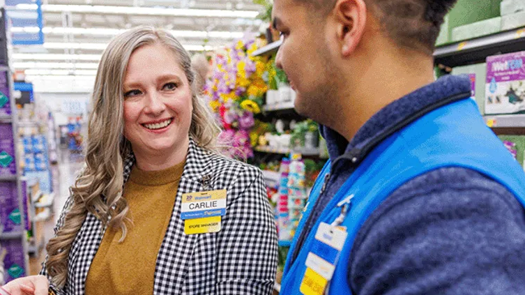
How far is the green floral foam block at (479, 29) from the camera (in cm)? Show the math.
Edge pixels: (451, 36), (501, 23)
Real span ≈ 29.6 cm
Apparent span = √((501 - 451)² + (36 - 23)²) = 52 px
Focal length ≈ 500 px
Depth = focal length × real span / apparent span = 500 × 29.6 / 52 = 284.6 cm
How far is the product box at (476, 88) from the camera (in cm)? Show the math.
Edge pixels: (482, 62), (483, 114)
Real span ≈ 30.2 cm
Apparent span = √((483 - 482)² + (114 - 62)²) = 52 px
Depth = focal length × real span / apparent span = 500 × 30.2 / 52 = 290.4 cm
